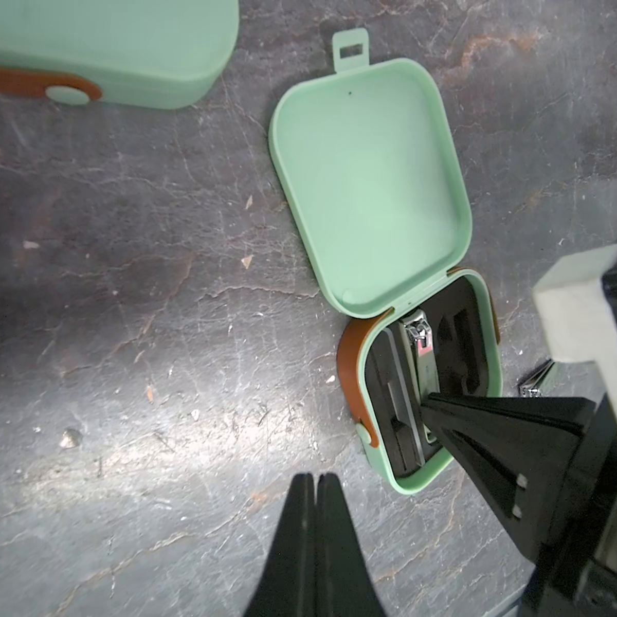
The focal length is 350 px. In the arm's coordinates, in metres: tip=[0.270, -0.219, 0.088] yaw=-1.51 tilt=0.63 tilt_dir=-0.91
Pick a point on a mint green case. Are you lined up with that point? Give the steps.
Mint green case: pixel (361, 138)
Spot straight below the gripper: (227, 398)
Offset right in the image ≈ 0.074 m
Offset up in the image ≈ 0.117 m
Image right, in the arm's axes = (cos(yaw), sin(yaw)) = (cos(-1.51), sin(-1.51)) = (0.061, -0.998)
Image up, in the arm's axes = (-sin(yaw), cos(yaw)) = (0.998, 0.061)
Move = offset right × image right + offset up × image up = 0.074 × (0.061, -0.998) + 0.117 × (0.998, 0.061) = (0.121, -0.067) m
Target = tip + move = (0.270, -0.219) + (0.121, -0.067) = (0.391, -0.286) m
Length of the move = √(0.121² + (-0.067)²) = 0.138 m
Lined up (within 0.02 m)? 0.138 ≥ 0.02, so no
